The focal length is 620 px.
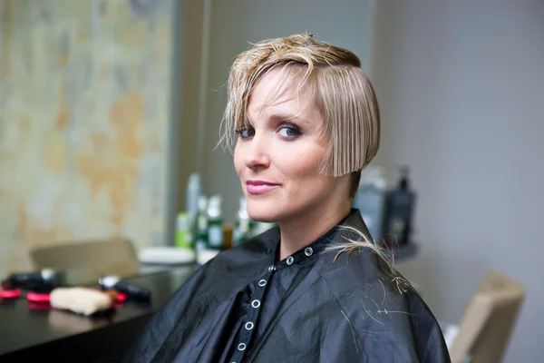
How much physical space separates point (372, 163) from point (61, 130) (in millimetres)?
2490

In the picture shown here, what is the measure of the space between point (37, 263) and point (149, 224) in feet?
3.16

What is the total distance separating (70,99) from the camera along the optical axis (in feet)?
11.3

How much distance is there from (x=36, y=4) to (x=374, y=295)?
2822mm

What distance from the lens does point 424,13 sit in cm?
492

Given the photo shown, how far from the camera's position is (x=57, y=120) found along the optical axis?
344 cm

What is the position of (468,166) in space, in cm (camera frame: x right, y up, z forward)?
(149, 11, 475)

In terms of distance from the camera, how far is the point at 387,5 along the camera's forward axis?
198 inches

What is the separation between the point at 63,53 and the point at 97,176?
70cm

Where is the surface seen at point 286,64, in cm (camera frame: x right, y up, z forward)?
(3, 23, 125)

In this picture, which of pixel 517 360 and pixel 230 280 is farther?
pixel 517 360

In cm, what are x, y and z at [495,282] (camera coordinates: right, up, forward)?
(88, -40, 246)

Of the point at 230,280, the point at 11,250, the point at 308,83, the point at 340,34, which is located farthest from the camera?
the point at 340,34

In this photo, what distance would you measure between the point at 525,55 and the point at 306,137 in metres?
3.88

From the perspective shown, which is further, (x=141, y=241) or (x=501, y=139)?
(x=501, y=139)

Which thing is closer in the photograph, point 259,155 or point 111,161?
point 259,155

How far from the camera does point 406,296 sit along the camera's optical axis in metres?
1.16

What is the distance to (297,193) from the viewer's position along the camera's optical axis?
1.23m

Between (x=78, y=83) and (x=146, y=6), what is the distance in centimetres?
57

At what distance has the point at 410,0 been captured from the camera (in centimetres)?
497

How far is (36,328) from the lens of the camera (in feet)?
5.13

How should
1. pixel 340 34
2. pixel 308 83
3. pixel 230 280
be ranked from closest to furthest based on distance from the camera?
pixel 308 83
pixel 230 280
pixel 340 34

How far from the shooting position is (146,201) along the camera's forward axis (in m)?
3.56
